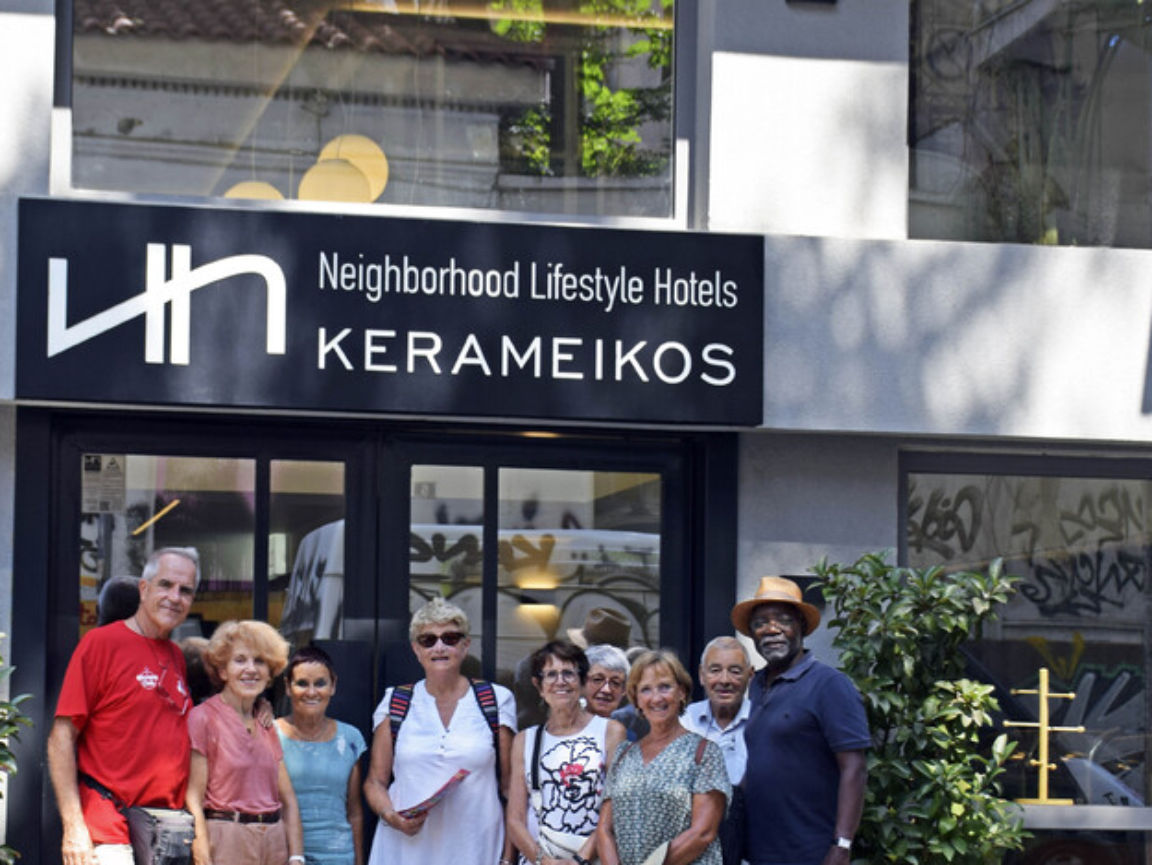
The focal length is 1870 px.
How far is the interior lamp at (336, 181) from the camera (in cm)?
775.4
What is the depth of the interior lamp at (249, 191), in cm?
765.2
